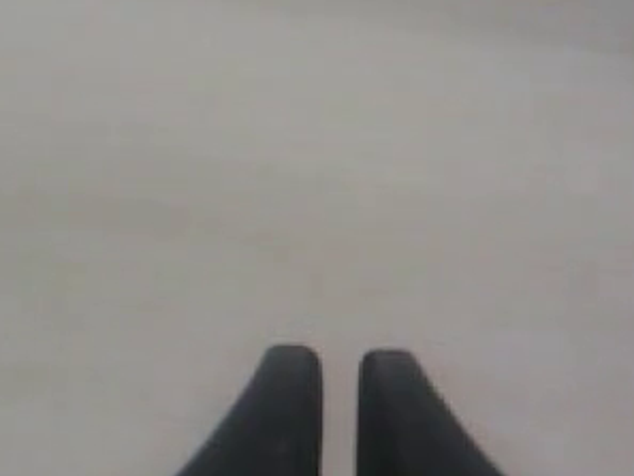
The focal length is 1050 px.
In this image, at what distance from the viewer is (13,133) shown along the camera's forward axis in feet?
1.537

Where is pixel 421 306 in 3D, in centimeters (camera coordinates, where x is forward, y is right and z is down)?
(39.5, 3.9, 2.6)

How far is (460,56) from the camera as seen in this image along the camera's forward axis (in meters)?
0.553

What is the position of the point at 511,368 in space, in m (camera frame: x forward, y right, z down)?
(0.370, 0.068, 0.046)

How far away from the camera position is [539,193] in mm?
453

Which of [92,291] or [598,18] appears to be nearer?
[92,291]

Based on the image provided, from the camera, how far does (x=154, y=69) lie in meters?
0.523

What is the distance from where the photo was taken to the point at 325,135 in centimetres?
48.1

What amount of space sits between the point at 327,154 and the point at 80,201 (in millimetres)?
110

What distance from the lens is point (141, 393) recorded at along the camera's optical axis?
35.5 centimetres

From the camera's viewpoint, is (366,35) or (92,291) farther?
(366,35)

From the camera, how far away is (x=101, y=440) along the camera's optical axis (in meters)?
0.339

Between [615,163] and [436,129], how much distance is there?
0.084 metres

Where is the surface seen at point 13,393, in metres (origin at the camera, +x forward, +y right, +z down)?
(0.354, -0.099, 0.051)

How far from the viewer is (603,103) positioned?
0.521 metres

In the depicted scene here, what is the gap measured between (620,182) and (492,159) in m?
0.058

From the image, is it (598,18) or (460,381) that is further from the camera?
(598,18)

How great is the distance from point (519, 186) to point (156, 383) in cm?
18.7

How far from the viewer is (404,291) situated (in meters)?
0.400

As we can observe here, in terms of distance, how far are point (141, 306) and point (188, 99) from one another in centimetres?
14.5

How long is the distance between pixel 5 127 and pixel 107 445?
0.629 feet
